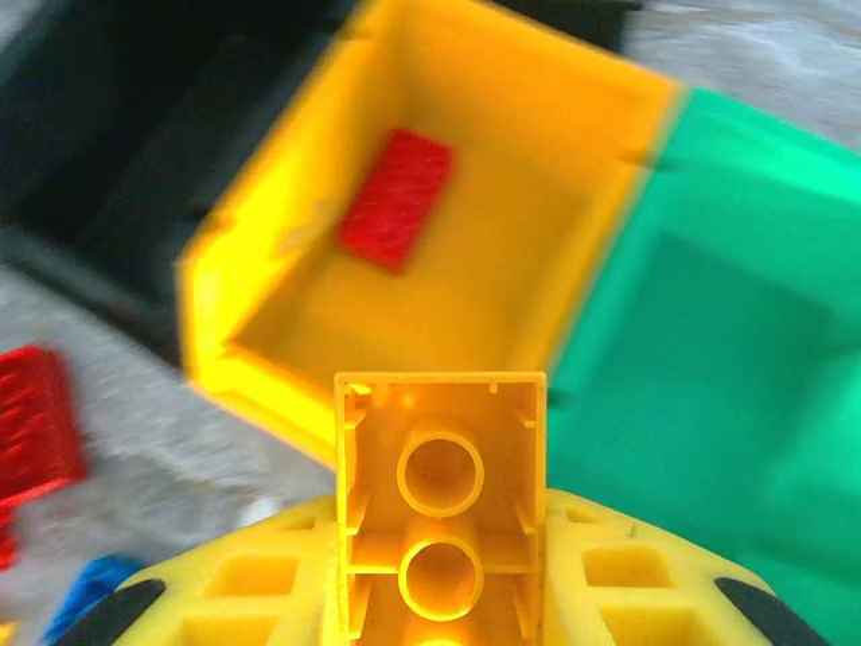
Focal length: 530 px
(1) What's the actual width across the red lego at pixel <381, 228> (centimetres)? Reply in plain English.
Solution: Edge to edge, the red lego at pixel <381, 228> spans 3.3 cm.
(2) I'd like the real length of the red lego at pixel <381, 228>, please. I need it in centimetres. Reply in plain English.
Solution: In real life, the red lego at pixel <381, 228> is about 6.3 cm long.
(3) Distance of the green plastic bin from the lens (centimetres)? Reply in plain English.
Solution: The estimated depth of the green plastic bin from the camera is 22.7 cm.
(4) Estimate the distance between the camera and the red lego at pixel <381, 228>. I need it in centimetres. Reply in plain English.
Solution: The range from the camera to the red lego at pixel <381, 228> is 23.9 cm.
